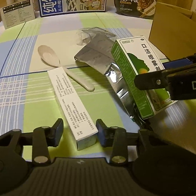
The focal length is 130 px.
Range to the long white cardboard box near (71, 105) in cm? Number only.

15.0

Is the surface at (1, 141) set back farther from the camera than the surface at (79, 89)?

No

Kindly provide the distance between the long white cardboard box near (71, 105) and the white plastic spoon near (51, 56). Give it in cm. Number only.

16.4

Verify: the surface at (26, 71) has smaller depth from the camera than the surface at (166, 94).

No

